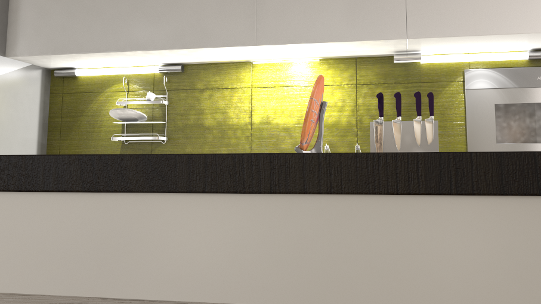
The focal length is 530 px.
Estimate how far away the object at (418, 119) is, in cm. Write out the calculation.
Edges: (418, 91), (418, 145)
Actual span ≈ 23.4 cm
Apparent span = 145 - 91 = 54 px
Distance from the camera = focal length × actual span / apparent span = 530 × 23.4 / 54 = 229.7 cm
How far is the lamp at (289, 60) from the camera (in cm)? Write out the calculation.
Edges: (252, 62), (320, 59)
Actual span ≈ 33.6 cm
Apparent span = √((320 - 252)² + (62 - 59)²) = 68 px
Distance from the camera = focal length × actual span / apparent span = 530 × 33.6 / 68 = 261.9 cm
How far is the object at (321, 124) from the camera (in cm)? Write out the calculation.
Edges: (322, 101), (318, 153)
Actual span ≈ 11.8 cm
Apparent span = √((322 - 318)² + (153 - 101)²) = 52 px
Distance from the camera = focal length × actual span / apparent span = 530 × 11.8 / 52 = 120.3 cm
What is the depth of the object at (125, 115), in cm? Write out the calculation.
Edges: (109, 113), (147, 117)
Actual span ≈ 19.1 cm
Apparent span = √((147 - 109)² + (117 - 113)²) = 38 px
Distance from the camera = focal length × actual span / apparent span = 530 × 19.1 / 38 = 266.4 cm
